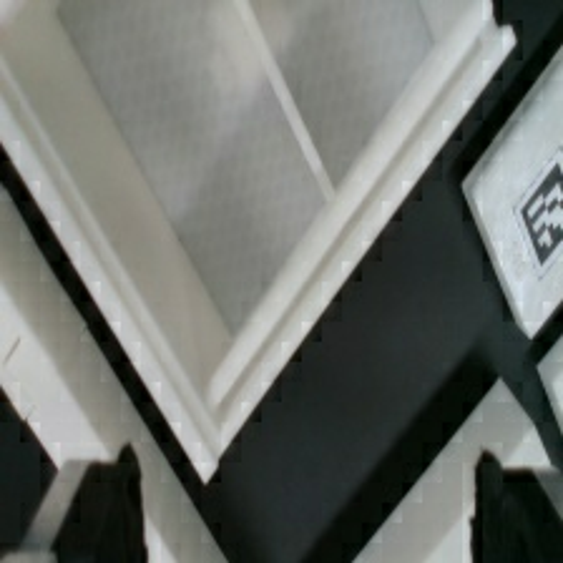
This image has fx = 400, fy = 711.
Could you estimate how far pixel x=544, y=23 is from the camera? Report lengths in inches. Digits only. 7
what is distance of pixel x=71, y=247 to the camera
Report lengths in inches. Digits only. 5
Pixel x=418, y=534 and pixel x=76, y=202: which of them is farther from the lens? pixel x=418, y=534
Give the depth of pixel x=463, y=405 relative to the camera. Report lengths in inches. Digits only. 8
